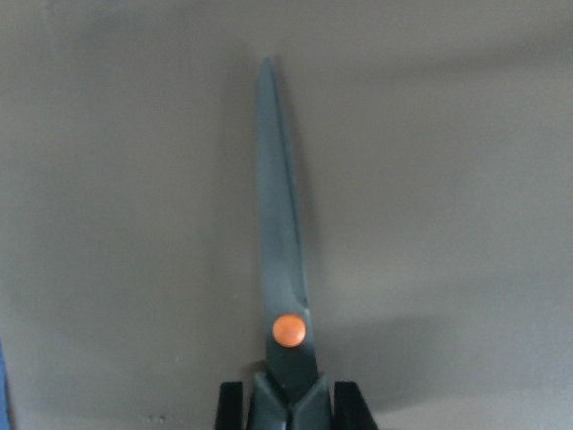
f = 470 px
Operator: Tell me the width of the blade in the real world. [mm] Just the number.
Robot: 12
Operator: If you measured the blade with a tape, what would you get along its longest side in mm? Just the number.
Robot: 99
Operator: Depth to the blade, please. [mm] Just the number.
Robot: 147
